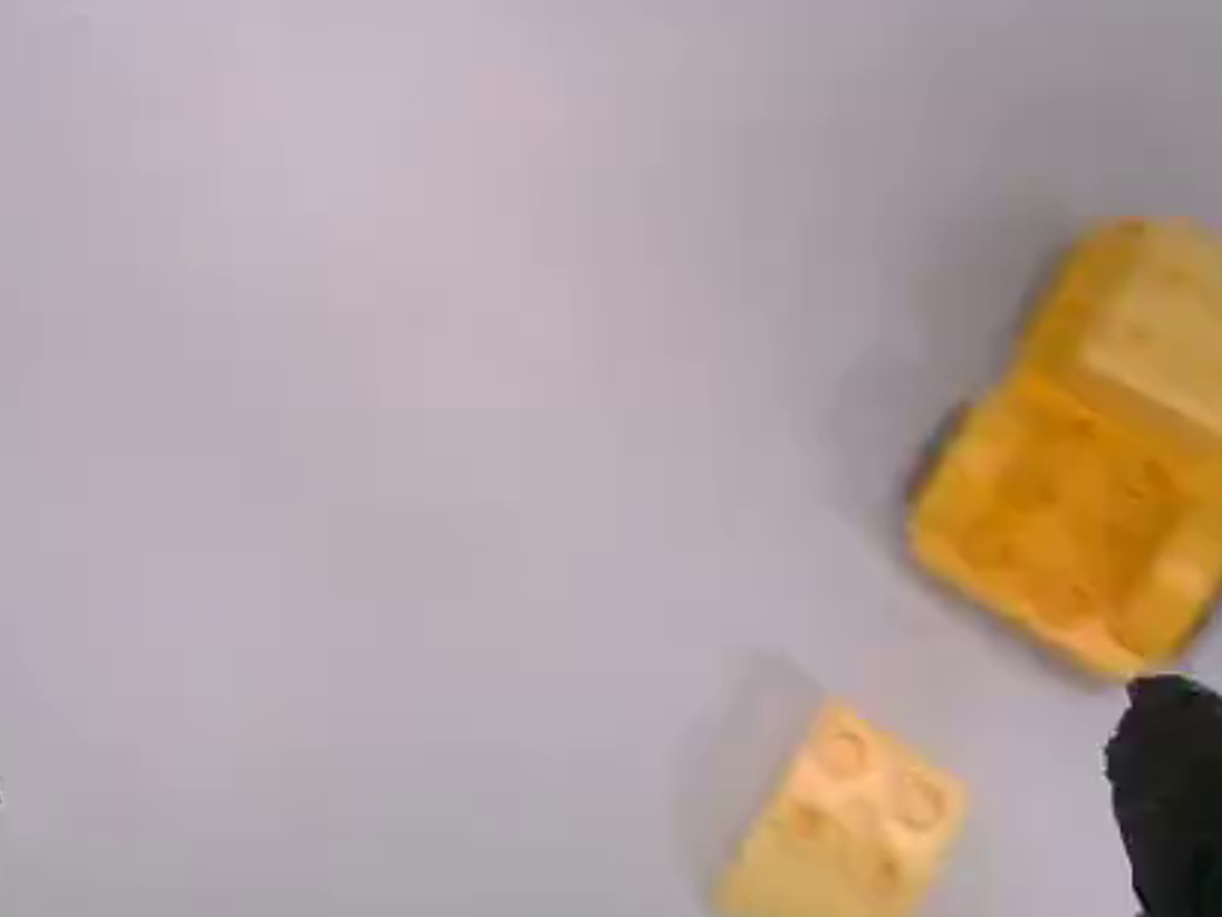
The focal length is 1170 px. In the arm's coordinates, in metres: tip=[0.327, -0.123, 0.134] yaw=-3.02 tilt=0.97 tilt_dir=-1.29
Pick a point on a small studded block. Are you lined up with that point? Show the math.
Small studded block: at (849, 852)
Where the gripper would land, going straight down: (728, 864)
Gap right in the picture ≈ 0.023 m
Gap up in the picture ≈ 0.001 m
Picture right, in the arm's axes = (cos(yaw), sin(yaw)) = (cos(-3.02), sin(-3.02)) = (-0.993, -0.121)
Picture up, in the arm's axes = (-sin(yaw), cos(yaw)) = (0.121, -0.993)
Move = gap right × picture right + gap up × picture up = 0.023 × (-0.993, -0.121) + 0.001 × (0.121, -0.993) = (-0.023, -0.004) m
Goal = tip + move = (0.327, -0.123) + (-0.023, -0.004) = (0.304, -0.127) m
Distance to move = √((-0.023)² + (-0.004)²) = 0.023 m
Lined up (within 0.02 m)? 0.023 ≥ 0.02, so no
